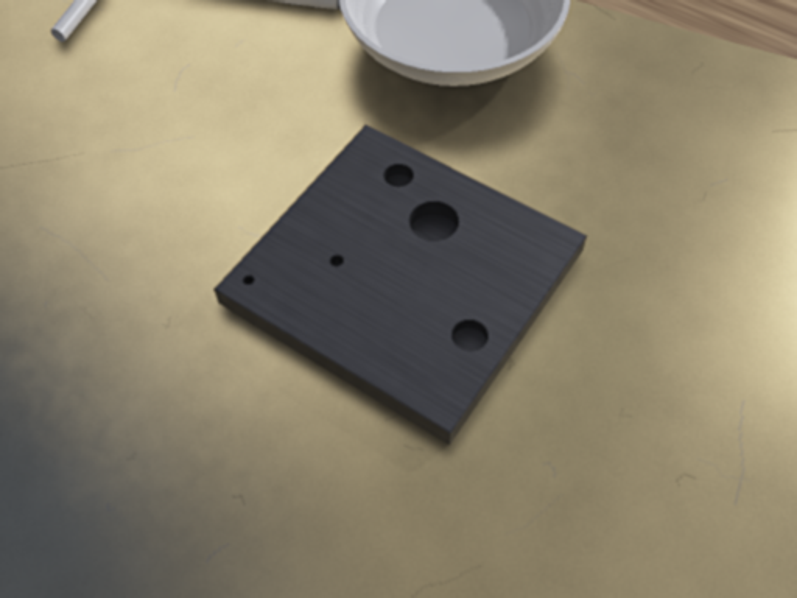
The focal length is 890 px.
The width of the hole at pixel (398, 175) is 11 mm.
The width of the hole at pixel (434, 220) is 17 mm.
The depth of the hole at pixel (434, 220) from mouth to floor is 8 mm.
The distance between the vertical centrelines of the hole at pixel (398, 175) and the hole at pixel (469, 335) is 67 mm.
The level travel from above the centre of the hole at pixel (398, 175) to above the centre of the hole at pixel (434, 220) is 23 mm.
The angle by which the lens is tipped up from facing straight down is 32°.
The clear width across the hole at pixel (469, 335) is 12 mm.
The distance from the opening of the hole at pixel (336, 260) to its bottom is 4 mm.
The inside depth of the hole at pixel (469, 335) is 6 mm.
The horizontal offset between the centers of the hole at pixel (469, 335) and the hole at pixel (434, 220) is 45 mm.
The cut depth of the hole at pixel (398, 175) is 6 mm.
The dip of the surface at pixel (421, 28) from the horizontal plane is 0°.
